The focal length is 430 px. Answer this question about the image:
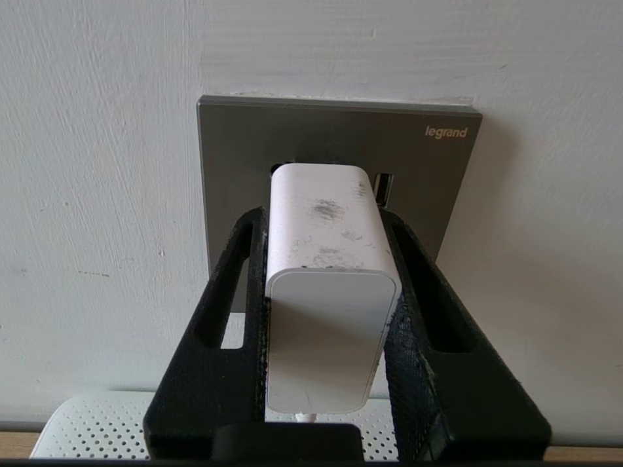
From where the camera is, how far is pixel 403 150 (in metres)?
0.131

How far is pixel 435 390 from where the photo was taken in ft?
0.238

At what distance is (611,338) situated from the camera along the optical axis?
200 millimetres

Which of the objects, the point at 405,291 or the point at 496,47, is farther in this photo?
the point at 496,47

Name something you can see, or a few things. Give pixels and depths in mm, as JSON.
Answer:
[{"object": "dark-grey wall socket", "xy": [335, 139], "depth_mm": 128}, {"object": "matte grey wall socket", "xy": [237, 139], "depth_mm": 126}]

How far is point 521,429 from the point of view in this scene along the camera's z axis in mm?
67

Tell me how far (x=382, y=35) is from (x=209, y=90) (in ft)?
0.170

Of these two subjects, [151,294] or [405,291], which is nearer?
[405,291]

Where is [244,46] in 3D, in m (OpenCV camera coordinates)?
(-0.019, -0.053, 0.120)

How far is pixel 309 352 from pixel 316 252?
0.028 meters

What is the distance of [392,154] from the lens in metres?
0.132

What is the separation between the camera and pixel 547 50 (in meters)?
0.124

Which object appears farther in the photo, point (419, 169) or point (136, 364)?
point (136, 364)

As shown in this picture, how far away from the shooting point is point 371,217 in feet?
0.347

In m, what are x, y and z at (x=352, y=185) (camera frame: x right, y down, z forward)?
(0.011, -0.013, 0.115)

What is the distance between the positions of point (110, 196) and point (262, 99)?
6.6cm

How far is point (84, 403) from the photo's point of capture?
0.203 meters
